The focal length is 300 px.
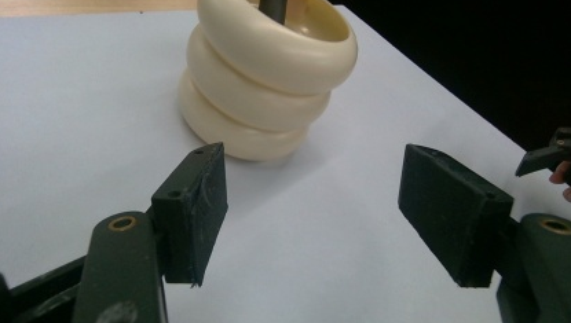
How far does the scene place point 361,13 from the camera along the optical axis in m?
1.23

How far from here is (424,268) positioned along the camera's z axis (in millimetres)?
229

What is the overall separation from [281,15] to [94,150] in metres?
0.14

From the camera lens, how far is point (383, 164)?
0.956 feet

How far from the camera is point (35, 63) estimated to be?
0.643 feet

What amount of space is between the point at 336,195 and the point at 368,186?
4.0 cm

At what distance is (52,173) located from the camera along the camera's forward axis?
0.16 m

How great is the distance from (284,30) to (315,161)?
0.12m

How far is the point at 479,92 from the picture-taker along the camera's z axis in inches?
40.50

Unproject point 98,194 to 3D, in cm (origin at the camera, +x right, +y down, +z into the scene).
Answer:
(-10.2, 1.8, 16.1)

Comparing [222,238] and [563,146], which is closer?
[222,238]

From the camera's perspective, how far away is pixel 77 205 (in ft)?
0.50

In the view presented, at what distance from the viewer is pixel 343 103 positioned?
331 millimetres

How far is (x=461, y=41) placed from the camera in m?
1.02

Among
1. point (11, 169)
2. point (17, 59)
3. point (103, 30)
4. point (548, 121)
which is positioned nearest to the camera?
point (11, 169)

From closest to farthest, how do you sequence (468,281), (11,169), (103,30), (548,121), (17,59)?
(468,281) → (11,169) → (17,59) → (103,30) → (548,121)

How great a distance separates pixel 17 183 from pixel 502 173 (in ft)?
1.58

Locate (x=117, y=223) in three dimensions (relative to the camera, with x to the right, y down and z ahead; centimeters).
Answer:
(-4.0, 1.5, 7.0)

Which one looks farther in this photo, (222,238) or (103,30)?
(103,30)

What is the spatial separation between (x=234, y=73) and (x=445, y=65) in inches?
44.62

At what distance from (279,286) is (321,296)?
27 mm

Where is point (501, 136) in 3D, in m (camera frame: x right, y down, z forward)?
(0.338, -0.039, 0.465)

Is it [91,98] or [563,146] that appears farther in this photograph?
[563,146]
